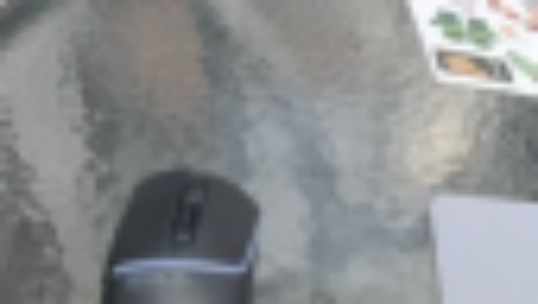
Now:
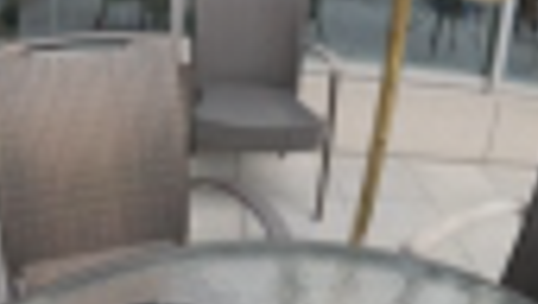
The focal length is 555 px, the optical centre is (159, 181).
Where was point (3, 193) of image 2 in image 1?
out of view
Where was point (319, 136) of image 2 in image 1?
out of view
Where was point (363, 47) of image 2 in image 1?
out of view
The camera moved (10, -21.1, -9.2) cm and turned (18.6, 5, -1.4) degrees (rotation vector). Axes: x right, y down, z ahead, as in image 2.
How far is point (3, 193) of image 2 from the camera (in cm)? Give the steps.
In image 1: out of view, so can't triangulate
Depth ≈ 125.5 cm
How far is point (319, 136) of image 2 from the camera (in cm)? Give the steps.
In image 1: out of view, so can't triangulate
Depth ≈ 205.8 cm
